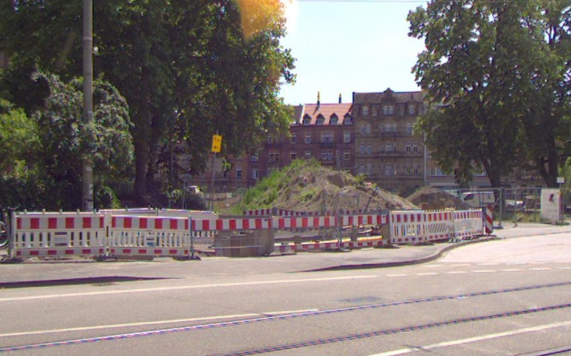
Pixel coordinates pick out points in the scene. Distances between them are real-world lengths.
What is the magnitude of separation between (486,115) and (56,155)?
4395 cm

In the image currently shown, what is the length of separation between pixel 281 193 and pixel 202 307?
41.3 metres

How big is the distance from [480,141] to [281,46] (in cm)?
2886

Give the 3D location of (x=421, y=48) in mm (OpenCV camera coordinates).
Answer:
(12072, -11188, 64898)

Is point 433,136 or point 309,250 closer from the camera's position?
point 309,250

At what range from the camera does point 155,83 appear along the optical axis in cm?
2912

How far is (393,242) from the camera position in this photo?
22115 mm

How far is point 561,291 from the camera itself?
10.8 m

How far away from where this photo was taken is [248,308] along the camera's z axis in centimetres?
913

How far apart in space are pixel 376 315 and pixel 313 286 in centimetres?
300

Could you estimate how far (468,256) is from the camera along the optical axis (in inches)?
704

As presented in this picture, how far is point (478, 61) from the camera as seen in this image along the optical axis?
6667cm

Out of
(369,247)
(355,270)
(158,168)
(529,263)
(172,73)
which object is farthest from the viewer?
(158,168)

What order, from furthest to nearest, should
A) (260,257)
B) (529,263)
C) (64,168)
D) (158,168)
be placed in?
(158,168), (64,168), (260,257), (529,263)

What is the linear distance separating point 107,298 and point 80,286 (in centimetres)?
186

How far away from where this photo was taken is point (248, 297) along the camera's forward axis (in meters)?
10.2

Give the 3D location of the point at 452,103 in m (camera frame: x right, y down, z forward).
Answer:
(14.35, -6.18, 62.70)

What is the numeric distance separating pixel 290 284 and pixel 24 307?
4.36 meters

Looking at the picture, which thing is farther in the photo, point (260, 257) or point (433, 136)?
point (433, 136)

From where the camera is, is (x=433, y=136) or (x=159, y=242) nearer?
(x=159, y=242)

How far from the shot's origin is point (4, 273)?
12.9 m

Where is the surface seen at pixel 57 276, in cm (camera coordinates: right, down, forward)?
(-420, 173, 1285)

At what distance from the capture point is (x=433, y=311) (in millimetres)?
8793
